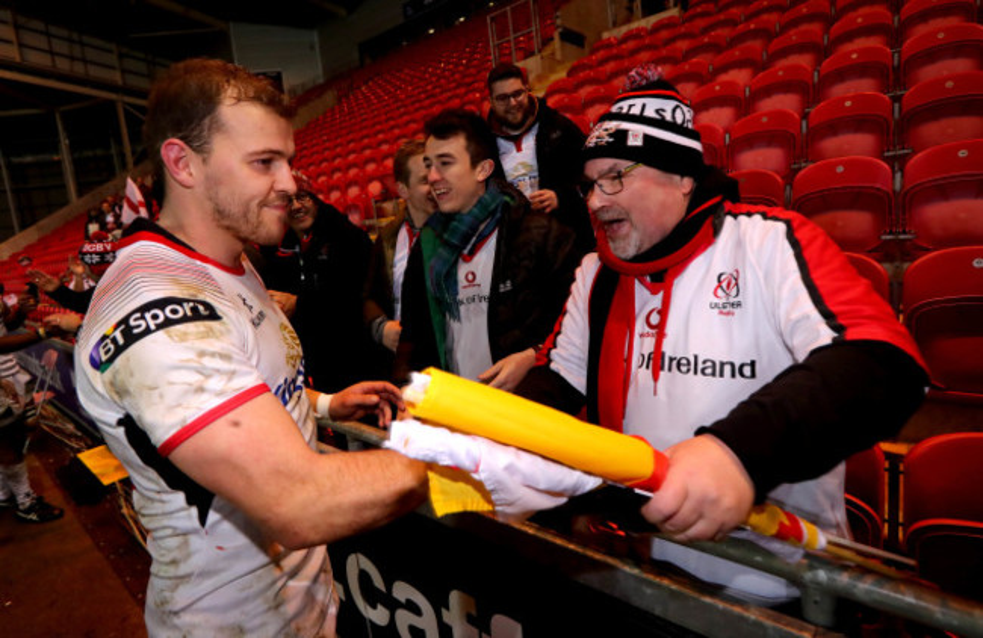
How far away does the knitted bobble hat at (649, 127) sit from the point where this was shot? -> Depth: 98.2 cm.
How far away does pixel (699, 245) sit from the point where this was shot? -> Depth: 95.1 cm.
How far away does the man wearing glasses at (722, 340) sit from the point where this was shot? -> Depth: 91.0 cm.
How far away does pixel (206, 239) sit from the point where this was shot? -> Depth: 89.0 cm.
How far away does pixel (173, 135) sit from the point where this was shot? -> Depth: 85.2 cm.
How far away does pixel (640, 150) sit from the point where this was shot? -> Depth: 97.7 cm.
